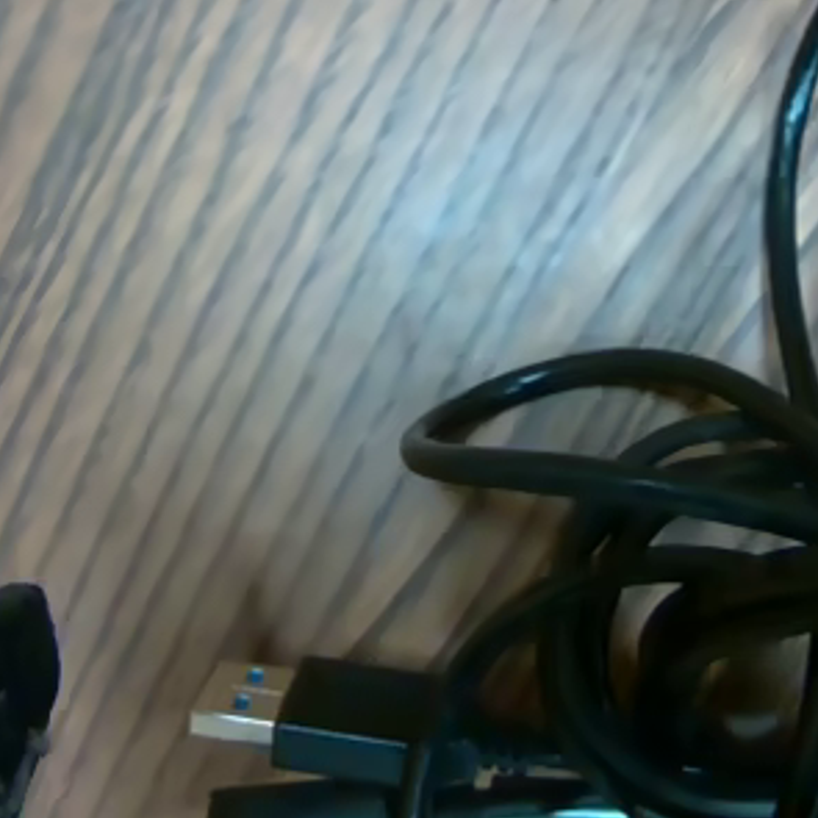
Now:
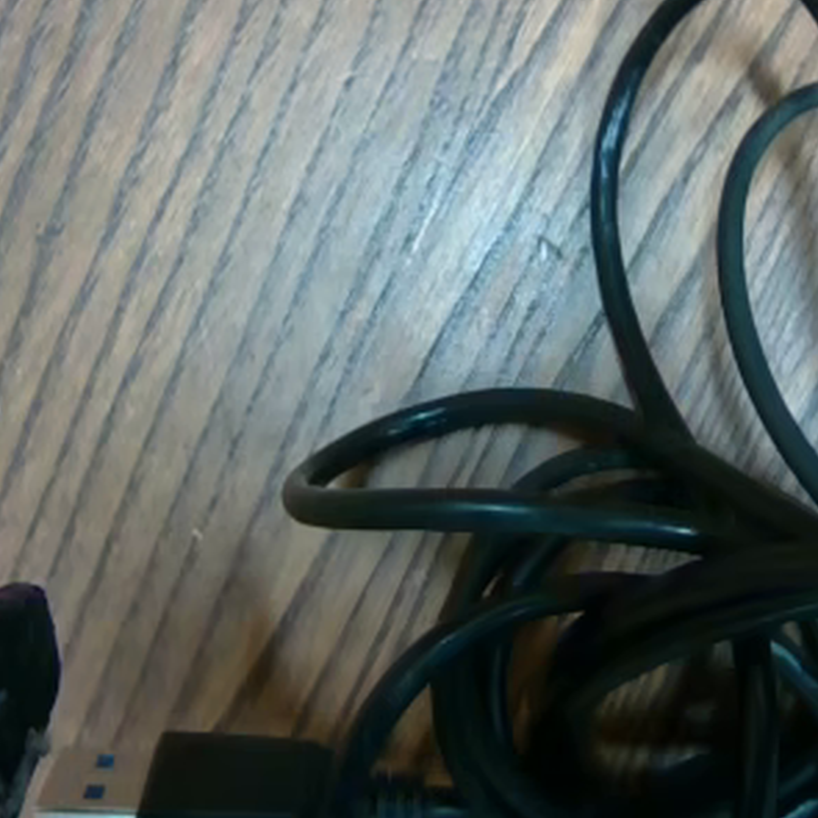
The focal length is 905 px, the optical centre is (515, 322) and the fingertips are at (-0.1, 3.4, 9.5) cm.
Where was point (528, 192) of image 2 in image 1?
[730, 128]
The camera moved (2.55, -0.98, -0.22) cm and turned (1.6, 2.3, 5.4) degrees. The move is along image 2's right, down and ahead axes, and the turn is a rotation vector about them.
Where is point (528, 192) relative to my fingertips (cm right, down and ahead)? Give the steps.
Match in image 1: (730, 128)
Lens distortion: small
Without the rotation = (730, 128) rotated by (-1.6, -2.3, -5.4) degrees = (673, 138)
Shift in x = 673 - 528 = 145 px
Pixels from centre = 673 - 515 = 158 px
Depth = (focal length * move right - pixels from centre * move ahead) / shift = (905 * 2.55 - 158 * (-0.22)) / 145 = (2307.75 - (-34.76)) / 145 = 2342.51 / 145 = 16.2 cm
Right of the camera = (x - centre x) * depth / focal length = (528 - 515) * 16.2 / 905 = 0.2 cm
Down from the camera = (y - centre y) * depth / focal length = (192 - 322) * 16.2 / 905 = -2.3 cm
Offset = (right, down, depth) - fingertips = (0.2, -2.3, 16.2) - (-0.1, 3.4, 9.5) = (0.3, -5.7, 6.7) cm
Is that point where the fingertips would close? no
